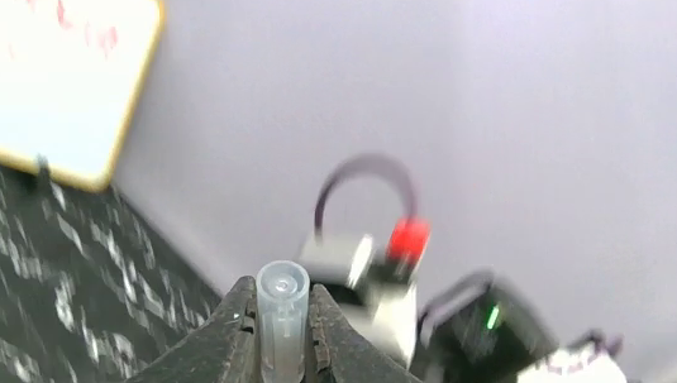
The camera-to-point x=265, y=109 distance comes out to 0.77 m.
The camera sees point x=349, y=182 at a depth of 0.77 m.
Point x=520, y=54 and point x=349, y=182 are 0.27 m apart.
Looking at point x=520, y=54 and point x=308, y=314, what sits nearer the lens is point x=308, y=314.
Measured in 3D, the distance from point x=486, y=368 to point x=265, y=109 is 0.53 m.
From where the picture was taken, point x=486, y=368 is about 0.33 m away.
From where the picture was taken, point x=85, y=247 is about 0.66 m away.
